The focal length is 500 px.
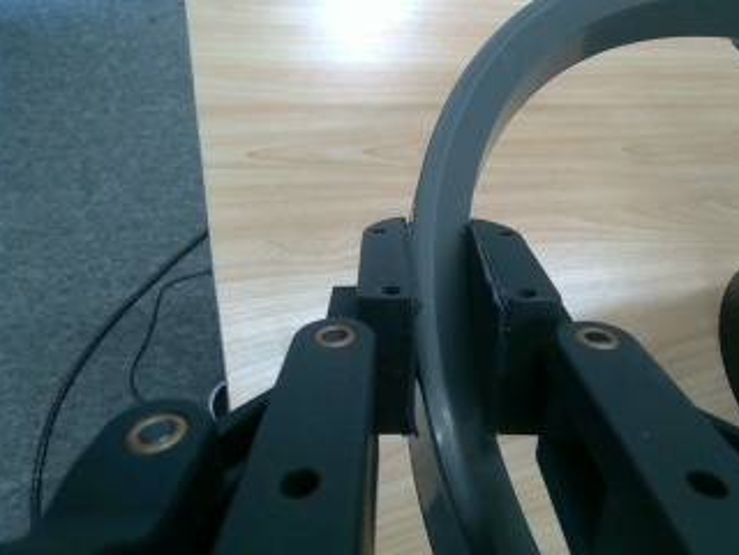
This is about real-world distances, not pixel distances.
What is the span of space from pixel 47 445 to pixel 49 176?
18.98 inches

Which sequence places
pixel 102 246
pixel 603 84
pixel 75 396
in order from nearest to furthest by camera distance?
pixel 603 84, pixel 75 396, pixel 102 246

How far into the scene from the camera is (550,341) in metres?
0.077

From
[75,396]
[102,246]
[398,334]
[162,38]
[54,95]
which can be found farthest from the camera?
[162,38]

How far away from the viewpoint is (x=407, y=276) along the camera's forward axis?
8.9 centimetres

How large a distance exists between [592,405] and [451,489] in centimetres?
3.0

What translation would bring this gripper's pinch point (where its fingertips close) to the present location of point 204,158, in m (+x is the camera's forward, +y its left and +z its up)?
(0.209, 0.114, 0.068)

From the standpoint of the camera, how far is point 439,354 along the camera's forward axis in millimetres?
91

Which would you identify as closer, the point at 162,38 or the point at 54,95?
the point at 54,95

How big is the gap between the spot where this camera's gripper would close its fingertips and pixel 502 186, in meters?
0.265

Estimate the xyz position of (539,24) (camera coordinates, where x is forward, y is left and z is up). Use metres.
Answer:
(0.127, -0.044, 0.066)

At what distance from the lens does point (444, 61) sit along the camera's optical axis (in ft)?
1.285

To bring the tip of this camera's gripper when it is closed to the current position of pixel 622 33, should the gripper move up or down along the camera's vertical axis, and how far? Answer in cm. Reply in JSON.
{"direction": "up", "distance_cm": 6.9}

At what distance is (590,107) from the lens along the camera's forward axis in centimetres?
40.4

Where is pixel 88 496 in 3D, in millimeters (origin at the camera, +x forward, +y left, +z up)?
(54, 29, -23)

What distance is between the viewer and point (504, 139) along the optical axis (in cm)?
37.0

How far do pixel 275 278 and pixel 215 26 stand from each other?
197 mm

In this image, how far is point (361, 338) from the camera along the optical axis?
0.252ft

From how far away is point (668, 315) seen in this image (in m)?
0.335

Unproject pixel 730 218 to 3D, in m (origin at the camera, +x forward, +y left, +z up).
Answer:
(0.386, -0.296, 0.048)

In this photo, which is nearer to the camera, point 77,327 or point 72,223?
point 77,327

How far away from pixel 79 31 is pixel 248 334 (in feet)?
3.734

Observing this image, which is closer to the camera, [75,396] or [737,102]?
[737,102]

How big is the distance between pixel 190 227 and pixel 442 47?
0.707 metres

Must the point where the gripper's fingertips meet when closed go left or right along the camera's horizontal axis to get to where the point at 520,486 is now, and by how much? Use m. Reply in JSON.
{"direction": "right", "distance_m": 0.071}

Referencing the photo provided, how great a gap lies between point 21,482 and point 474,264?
35.79 inches

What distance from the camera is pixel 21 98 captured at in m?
1.019
